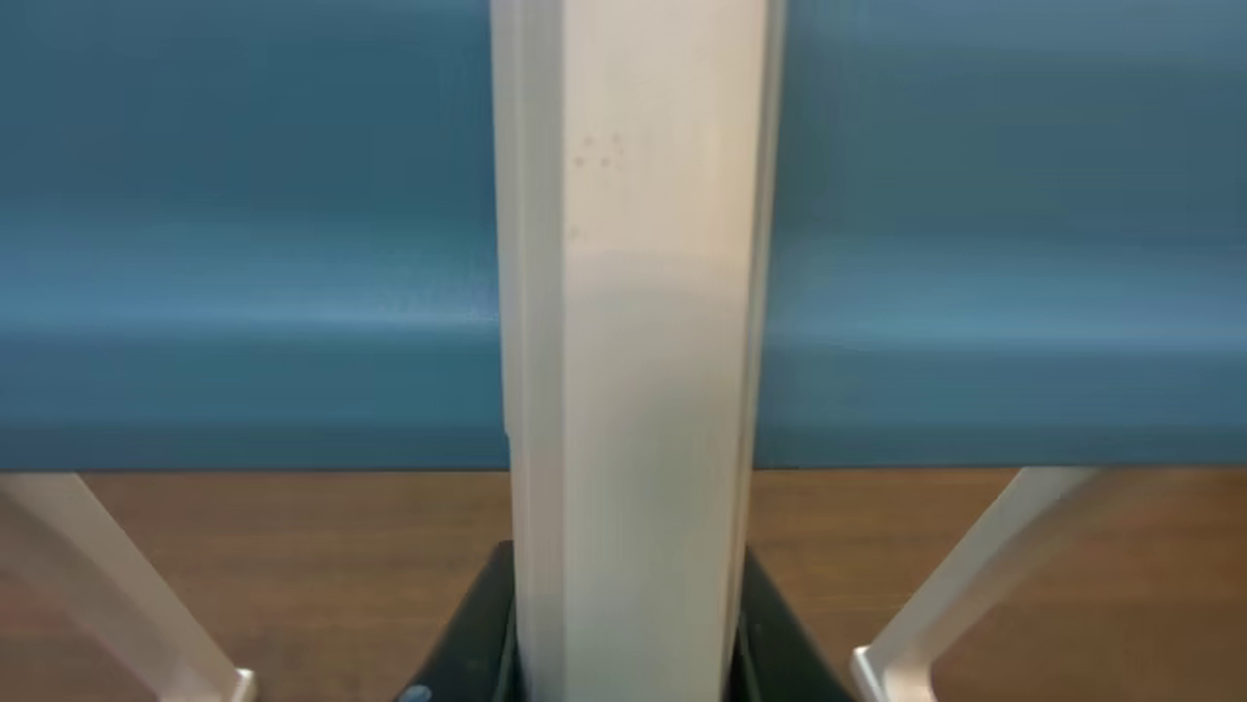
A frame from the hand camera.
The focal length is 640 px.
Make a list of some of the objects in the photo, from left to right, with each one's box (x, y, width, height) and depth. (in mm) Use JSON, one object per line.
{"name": "white rectangular post", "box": [0, 474, 255, 228], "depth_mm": 165}
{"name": "white rectangular post", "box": [851, 468, 297, 234], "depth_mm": 170}

